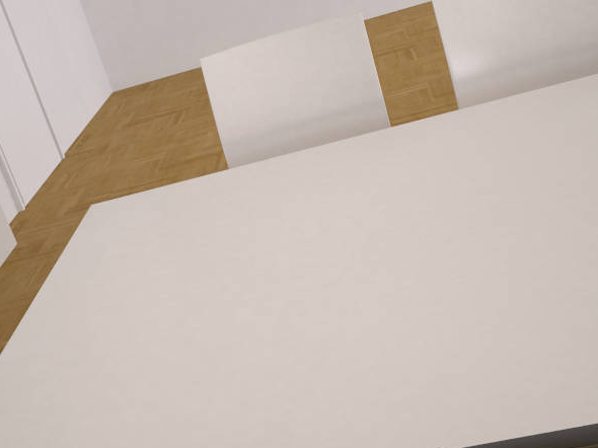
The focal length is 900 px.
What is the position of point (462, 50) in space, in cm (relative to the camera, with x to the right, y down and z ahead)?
(44, -47, 246)

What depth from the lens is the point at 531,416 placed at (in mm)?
1097

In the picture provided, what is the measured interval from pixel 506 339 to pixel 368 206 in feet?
1.91

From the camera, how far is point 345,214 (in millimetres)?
1778

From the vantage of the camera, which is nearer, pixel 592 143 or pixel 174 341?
pixel 174 341

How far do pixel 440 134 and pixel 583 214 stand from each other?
1.88ft

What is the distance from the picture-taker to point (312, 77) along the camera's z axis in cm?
253

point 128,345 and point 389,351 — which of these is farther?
point 128,345

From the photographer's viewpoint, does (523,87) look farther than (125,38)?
No

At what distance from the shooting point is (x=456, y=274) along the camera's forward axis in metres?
1.45

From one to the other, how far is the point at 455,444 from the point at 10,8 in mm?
5019

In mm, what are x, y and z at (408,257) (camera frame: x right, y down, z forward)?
(183, 56, 1540)

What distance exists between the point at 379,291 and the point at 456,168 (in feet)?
1.53

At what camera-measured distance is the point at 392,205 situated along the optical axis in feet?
5.76

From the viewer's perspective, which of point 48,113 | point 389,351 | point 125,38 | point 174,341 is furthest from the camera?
point 125,38

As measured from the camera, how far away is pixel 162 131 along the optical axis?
5.57 metres

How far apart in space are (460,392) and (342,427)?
156 mm

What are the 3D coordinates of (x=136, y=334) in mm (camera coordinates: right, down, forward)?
(-283, 193, 1552)

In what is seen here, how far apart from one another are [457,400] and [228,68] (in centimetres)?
159

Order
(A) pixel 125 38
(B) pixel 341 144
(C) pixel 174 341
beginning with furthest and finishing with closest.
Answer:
1. (A) pixel 125 38
2. (B) pixel 341 144
3. (C) pixel 174 341

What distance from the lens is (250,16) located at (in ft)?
22.4

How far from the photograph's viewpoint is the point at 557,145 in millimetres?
1800

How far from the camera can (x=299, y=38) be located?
2.53 m
